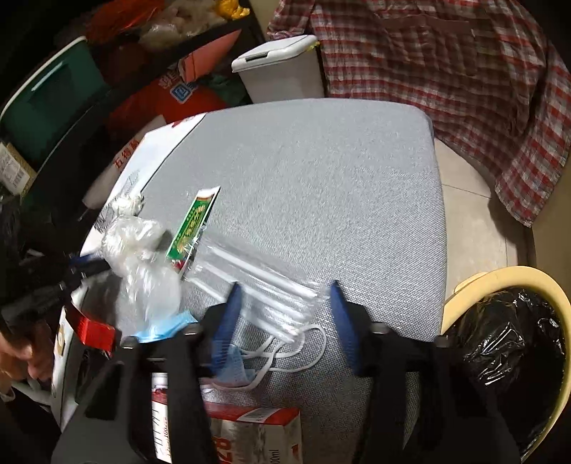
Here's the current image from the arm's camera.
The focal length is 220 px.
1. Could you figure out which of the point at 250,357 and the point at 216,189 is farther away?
the point at 216,189
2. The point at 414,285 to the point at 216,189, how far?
7.7 inches
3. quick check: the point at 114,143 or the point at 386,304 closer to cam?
the point at 386,304
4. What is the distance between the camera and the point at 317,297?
5.3 inches
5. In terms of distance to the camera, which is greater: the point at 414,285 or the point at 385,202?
the point at 385,202
